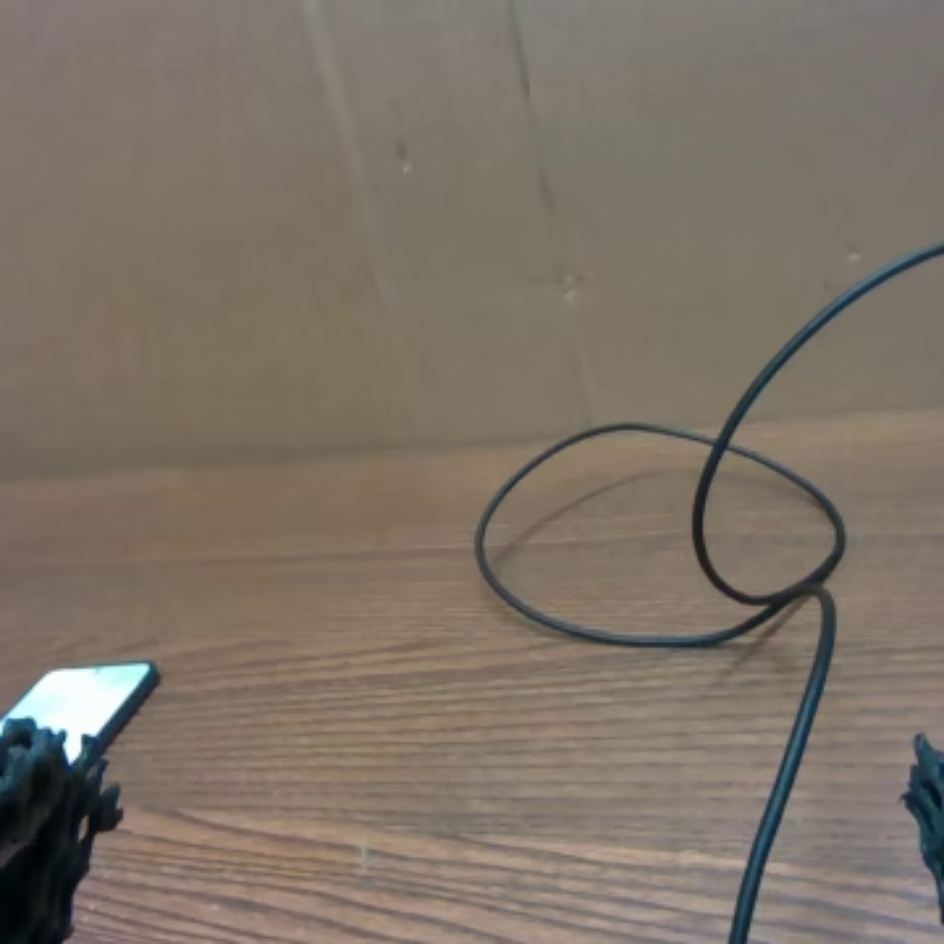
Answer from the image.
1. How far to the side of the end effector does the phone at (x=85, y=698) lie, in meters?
Left by 0.235 meters.
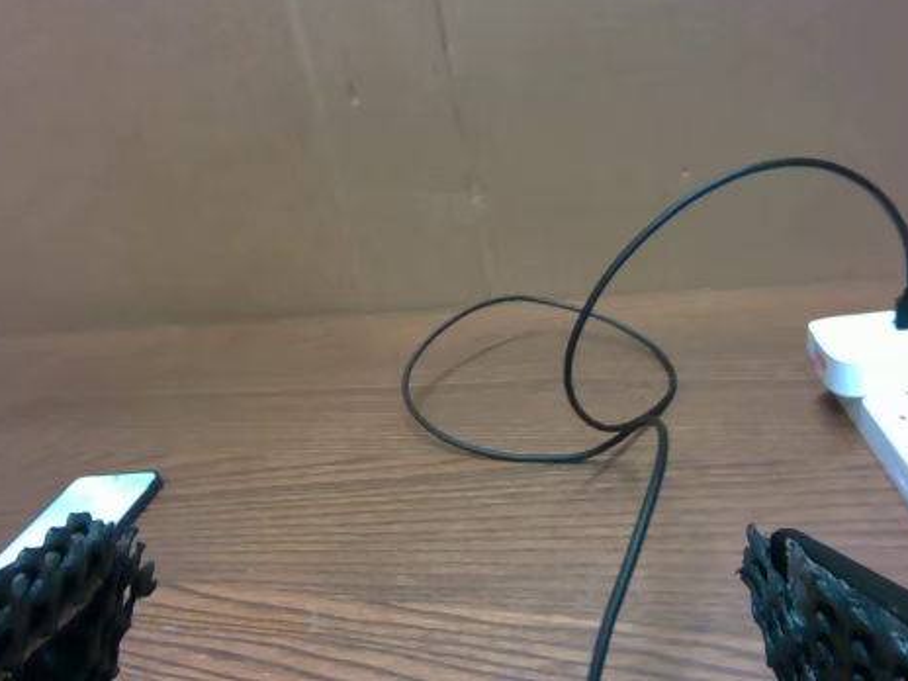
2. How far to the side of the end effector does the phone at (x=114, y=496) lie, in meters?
Left by 0.242 meters.
